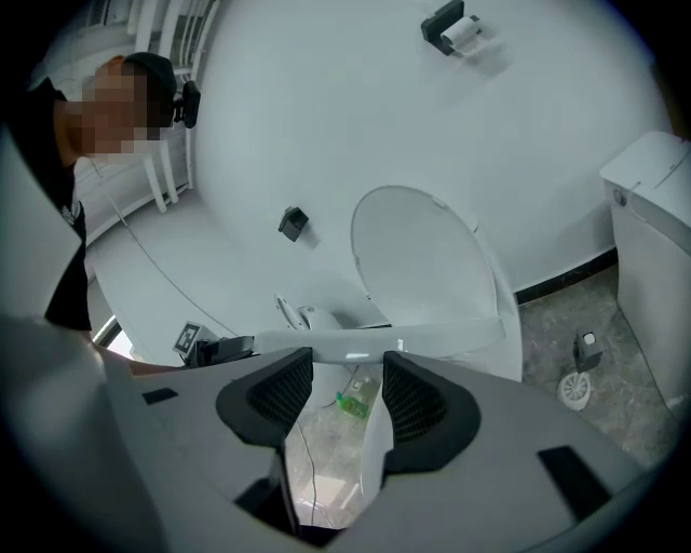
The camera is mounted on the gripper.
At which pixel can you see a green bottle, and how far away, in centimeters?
(351, 406), 71 cm
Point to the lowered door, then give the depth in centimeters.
I'd need a view that shows the lowered door, and this one doesn't.
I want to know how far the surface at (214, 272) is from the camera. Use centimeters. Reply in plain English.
The range from the camera to the surface at (214, 272) is 147 cm.
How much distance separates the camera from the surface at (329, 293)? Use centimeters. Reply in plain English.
The depth at the surface at (329, 293) is 130 cm.
